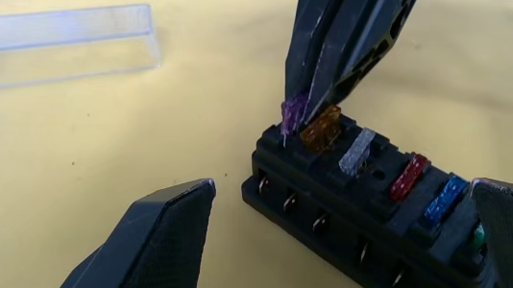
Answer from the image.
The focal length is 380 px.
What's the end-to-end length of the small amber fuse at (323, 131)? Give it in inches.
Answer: 0.6 inches.
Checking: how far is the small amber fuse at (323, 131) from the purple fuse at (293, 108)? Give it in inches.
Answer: 0.5 inches.
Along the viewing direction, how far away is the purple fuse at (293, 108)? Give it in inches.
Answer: 5.4 inches.
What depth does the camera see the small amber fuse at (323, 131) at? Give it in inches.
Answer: 5.3 inches.
